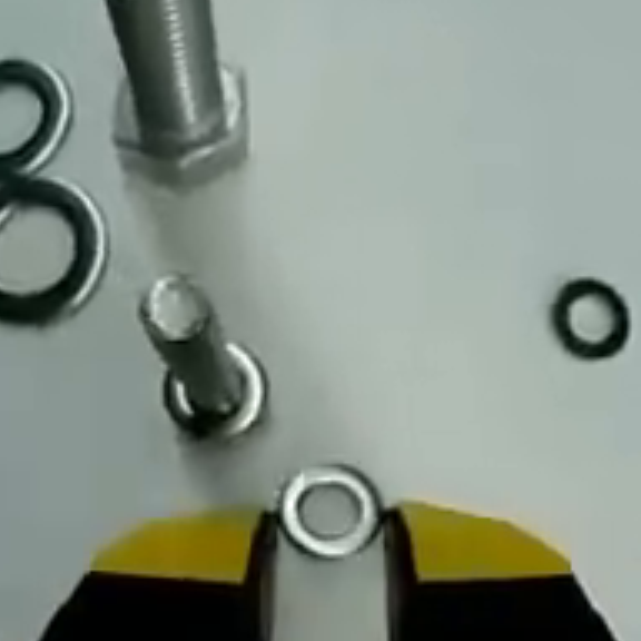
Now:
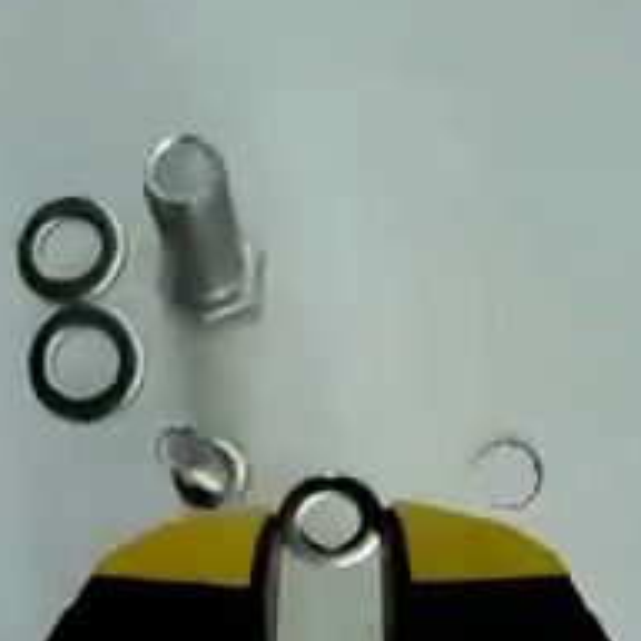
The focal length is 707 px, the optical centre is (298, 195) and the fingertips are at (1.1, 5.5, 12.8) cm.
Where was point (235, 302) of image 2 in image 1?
[215, 140]
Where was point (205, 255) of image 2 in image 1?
[175, 55]
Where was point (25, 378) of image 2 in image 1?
out of view
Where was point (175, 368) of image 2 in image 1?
[144, 237]
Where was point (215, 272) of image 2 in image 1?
[189, 91]
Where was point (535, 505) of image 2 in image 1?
[624, 356]
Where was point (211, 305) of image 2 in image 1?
[186, 147]
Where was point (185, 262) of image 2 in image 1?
[150, 79]
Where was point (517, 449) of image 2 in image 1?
[593, 291]
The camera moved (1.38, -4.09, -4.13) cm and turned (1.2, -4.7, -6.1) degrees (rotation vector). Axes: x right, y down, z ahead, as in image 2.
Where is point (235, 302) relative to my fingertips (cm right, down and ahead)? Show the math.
Same point in image 1: (215, 140)
Lens distortion: small
Corrected for the turn = (215, 140) rotated by (-1.2, 4.7, 6.1) degrees = (279, 150)
Shift in y = 150 - 302 = -152 px
Pixels from centre = 150 - 195 = -45 px
Depth = (focal length · move down - pixels from centre · move ahead) / shift = (707 · (-4.09) - (-45) · (-4.13)) / (-152) = (-2891.63 - 185.85) / (-152) = -3077.48 / (-152) = 20.2 cm
Right of the camera = (x - centre x) · depth / focal length = (235 - 298) · 20.2 / 707 = -1.8 cm
Down from the camera = (y - centre y) · depth / focal length = (302 - 195) · 20.2 / 707 = 3.1 cm
Offset = (right, down, depth) - fingertips = (-1.8, 3.1, 20.2) - (1.1, 5.5, 12.8) = (-2.9, -2.4, 7.4) cm
Is that point where the fingertips would close? no
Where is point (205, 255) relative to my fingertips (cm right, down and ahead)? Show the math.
Same point in image 1: (175, 55)
Lens distortion: small
Corrected for the turn = (175, 55) rotated by (-1.2, 4.7, 6.1) degrees = (249, 63)
Shift in y = 63 - 255 = -192 px
Pixels from centre = 63 - 195 = -132 px
Depth = (focal length · move down - pixels from centre · move ahead) / shift = (707 · (-4.09) - (-132) · (-4.13)) / (-192) = (-2891.63 - 545.16) / (-192) = -3436.79 / (-192) = 17.9 cm
Right of the camera = (x - centre x) · depth / focal length = (205 - 298) · 17.9 / 707 = -2.4 cm
Down from the camera = (y - centre y) · depth / focal length = (255 - 195) · 17.9 / 707 = 1.5 cm
Offset = (right, down, depth) - fingertips = (-2.4, 1.5, 17.9) - (1.1, 5.5, 12.8) = (-3.5, -4.0, 5.1) cm
Is that point where the fingertips would close? no
